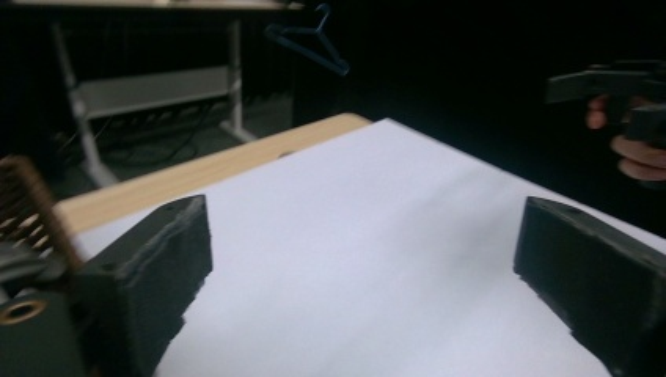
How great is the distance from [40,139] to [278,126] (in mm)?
1213

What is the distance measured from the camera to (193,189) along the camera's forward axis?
0.46 m

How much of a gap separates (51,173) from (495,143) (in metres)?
1.59

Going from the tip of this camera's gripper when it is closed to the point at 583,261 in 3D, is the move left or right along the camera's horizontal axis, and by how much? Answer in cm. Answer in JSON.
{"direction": "right", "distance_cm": 4.6}

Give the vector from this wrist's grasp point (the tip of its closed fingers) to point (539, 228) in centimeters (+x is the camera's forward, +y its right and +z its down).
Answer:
(-2.5, 4.3, 0.4)

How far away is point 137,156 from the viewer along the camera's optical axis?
1695 millimetres

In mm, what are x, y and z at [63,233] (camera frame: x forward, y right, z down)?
(193, -154, 26)

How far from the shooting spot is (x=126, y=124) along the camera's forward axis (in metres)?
1.94

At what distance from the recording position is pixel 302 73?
65.61 inches

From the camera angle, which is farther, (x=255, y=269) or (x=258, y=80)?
(x=258, y=80)

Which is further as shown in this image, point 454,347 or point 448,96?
point 448,96

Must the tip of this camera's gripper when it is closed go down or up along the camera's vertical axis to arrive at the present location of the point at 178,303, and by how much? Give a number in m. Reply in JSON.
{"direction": "down", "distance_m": 0.020}

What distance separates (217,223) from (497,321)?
0.31m

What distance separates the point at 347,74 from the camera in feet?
4.74

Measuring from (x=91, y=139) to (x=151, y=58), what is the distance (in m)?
0.54

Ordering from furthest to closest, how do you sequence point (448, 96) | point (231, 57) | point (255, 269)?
point (231, 57), point (448, 96), point (255, 269)

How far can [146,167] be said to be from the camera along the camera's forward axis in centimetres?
162.9

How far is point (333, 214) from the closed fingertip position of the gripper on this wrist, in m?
0.32

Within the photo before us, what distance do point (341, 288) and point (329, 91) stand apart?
4.378ft

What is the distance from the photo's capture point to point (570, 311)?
3.10 inches

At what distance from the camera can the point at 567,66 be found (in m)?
0.80

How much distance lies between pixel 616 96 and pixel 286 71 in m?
2.36

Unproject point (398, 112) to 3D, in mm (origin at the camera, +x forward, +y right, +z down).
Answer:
(1278, 251, -284)

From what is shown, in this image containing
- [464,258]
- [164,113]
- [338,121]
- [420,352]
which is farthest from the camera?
[164,113]

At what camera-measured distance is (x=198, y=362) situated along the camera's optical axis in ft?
0.84

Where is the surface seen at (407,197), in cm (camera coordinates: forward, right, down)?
(48.5, 10.9, 1.3)

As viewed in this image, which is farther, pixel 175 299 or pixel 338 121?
pixel 338 121
